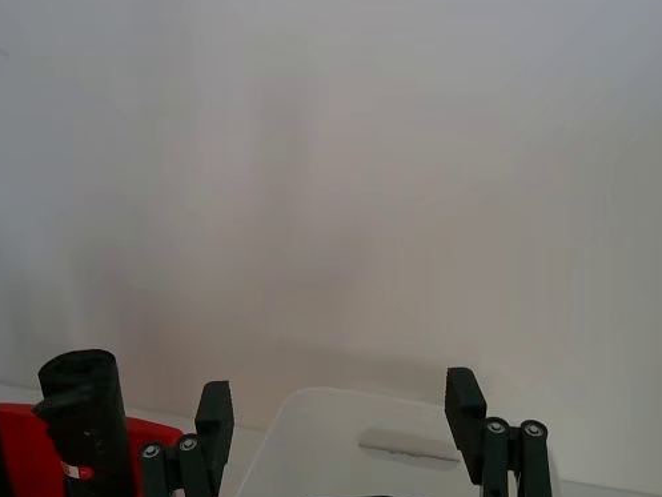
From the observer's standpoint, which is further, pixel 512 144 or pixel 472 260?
pixel 472 260

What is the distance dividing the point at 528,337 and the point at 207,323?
288mm

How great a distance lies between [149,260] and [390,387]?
25.0cm

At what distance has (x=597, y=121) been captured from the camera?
1.198ft

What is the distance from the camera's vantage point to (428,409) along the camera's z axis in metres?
0.401

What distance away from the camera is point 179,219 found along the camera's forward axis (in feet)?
1.511

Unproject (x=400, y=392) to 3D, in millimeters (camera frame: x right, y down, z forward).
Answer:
(63, 132, 486)

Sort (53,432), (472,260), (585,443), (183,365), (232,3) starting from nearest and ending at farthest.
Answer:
1. (53,432)
2. (232,3)
3. (472,260)
4. (585,443)
5. (183,365)

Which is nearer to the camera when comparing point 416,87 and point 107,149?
point 416,87

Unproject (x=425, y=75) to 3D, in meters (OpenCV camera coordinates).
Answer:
(0.068, -0.126, 0.375)

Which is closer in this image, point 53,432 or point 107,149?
point 53,432

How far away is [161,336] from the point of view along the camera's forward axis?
516mm

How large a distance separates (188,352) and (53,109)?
0.253m

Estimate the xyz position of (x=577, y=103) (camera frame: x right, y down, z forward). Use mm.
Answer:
(173, -102, 363)

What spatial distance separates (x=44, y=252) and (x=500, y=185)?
0.420m

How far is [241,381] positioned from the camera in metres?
0.519

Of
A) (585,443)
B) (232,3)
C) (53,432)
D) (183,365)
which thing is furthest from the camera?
(183,365)

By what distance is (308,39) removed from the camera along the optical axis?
381mm

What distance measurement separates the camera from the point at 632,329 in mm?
419

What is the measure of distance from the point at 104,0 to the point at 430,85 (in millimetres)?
260

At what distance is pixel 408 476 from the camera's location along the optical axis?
1.384ft

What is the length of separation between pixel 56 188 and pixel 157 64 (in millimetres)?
157

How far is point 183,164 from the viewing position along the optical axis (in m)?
0.439
